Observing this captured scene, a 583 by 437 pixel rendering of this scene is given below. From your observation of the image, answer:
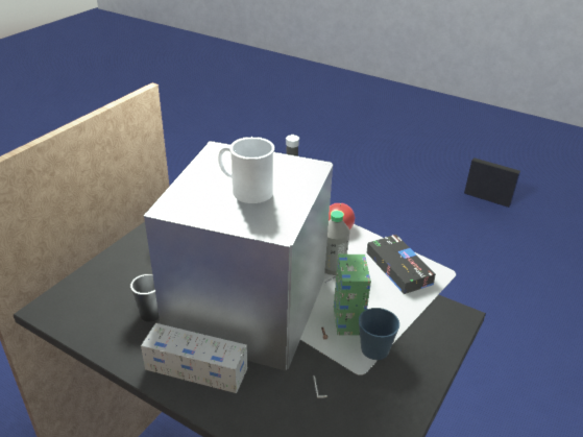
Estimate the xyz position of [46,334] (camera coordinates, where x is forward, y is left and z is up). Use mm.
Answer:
(1302, 542, -256)

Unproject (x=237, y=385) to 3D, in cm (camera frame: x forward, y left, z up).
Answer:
(118.0, 10.8, -33.2)

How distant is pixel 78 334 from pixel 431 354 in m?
0.772

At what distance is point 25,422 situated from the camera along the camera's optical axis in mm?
2155

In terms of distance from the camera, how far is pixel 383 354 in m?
1.253

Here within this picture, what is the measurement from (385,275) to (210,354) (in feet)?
1.706

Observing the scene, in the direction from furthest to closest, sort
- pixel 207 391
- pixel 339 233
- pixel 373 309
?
1. pixel 339 233
2. pixel 373 309
3. pixel 207 391

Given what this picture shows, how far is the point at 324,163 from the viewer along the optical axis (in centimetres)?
128.0

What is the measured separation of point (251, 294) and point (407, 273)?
466 mm

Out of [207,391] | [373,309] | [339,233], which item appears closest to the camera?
[207,391]

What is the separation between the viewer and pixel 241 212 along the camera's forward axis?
1.125 m

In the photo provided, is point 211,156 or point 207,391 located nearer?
point 207,391

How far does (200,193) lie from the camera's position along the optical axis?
1.174 meters

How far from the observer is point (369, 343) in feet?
4.044

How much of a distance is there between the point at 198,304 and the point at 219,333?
0.082 meters

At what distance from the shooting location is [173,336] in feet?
3.965

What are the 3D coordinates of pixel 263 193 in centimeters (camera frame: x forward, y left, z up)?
(114.4, 5.4, 4.8)

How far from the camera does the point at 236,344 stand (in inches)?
47.05

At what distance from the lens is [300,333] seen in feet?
4.264

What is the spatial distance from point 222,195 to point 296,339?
1.147ft

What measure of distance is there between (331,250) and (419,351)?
0.316 metres

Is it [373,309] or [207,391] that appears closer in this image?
[207,391]
